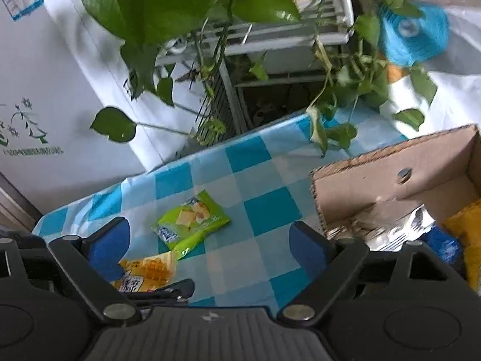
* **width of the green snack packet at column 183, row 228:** 77 mm
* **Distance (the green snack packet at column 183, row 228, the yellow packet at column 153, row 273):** 63 mm
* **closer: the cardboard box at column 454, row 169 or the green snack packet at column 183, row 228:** the cardboard box
